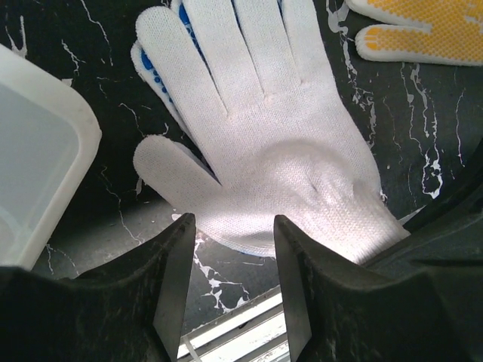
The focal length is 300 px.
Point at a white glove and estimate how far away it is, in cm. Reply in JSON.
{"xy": [260, 108], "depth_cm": 18.5}
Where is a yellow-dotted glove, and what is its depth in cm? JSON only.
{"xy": [440, 32], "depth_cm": 23.4}
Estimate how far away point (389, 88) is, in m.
0.238
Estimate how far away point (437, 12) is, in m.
0.230
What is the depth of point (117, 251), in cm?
20.1
